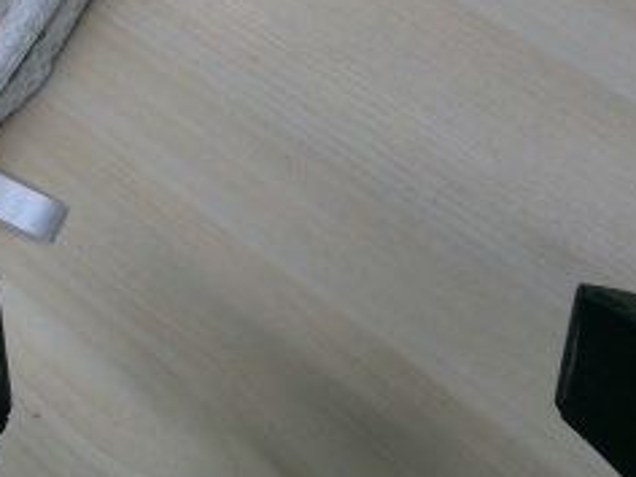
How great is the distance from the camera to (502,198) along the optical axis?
5.67 inches

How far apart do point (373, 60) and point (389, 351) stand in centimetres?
7.1

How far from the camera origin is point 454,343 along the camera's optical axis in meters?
0.138

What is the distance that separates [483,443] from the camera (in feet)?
0.439

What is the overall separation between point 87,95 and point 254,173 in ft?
0.164

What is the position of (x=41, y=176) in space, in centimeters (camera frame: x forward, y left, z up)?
(14.5, 7.2, 1.6)

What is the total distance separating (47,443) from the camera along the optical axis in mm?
133

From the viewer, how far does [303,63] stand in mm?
150

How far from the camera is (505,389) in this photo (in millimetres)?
136

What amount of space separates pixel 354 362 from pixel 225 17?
9.3 cm

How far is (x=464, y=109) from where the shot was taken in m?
0.148

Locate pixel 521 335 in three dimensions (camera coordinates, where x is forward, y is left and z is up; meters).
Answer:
(0.138, -0.045, -0.022)

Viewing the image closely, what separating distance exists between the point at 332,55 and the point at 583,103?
60 mm

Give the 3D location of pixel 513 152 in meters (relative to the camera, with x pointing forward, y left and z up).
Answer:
(0.146, -0.045, 0.020)

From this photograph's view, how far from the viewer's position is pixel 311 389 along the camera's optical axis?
0.136m

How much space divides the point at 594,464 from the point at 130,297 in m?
0.110

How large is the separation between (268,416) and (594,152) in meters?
0.097

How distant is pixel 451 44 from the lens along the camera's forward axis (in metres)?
0.151
